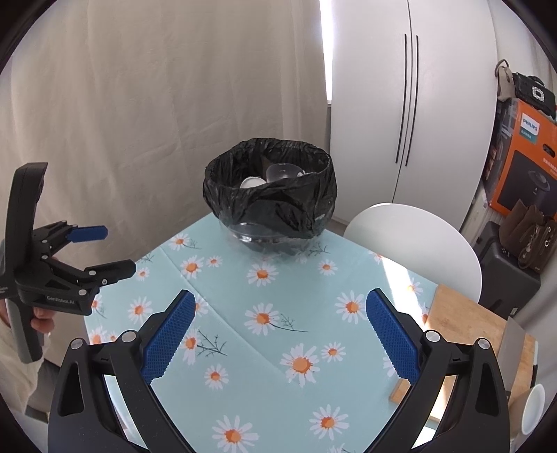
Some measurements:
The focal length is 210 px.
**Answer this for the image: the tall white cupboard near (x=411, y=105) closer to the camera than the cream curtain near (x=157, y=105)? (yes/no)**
No.

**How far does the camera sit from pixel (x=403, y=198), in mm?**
1173 millimeters.

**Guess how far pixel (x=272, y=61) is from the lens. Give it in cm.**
71.7 centimeters.

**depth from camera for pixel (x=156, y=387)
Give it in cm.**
23.7 centimeters.

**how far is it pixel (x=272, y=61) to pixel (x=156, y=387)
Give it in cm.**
111.8 centimeters.

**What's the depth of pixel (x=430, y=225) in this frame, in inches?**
16.3 inches.

